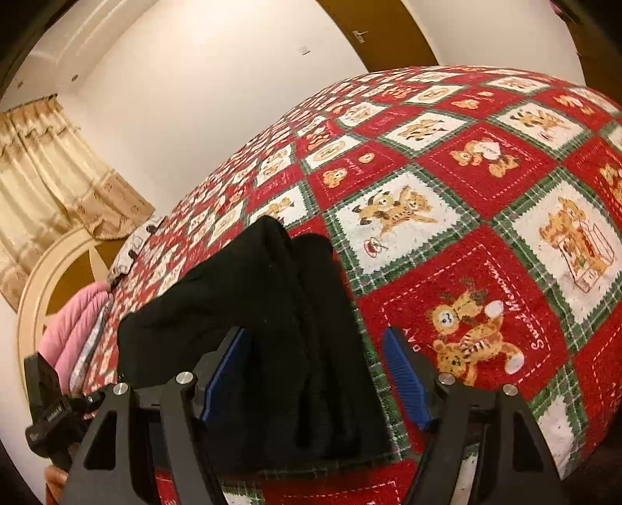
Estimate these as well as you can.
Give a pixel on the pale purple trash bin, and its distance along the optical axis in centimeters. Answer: I don't see the pale purple trash bin anywhere in the frame.
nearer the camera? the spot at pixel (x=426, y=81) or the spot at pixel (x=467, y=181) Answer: That's the spot at pixel (x=467, y=181).
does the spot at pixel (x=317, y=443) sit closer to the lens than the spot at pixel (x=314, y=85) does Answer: Yes.
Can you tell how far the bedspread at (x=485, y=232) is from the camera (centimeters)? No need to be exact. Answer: Maybe 11 centimetres.
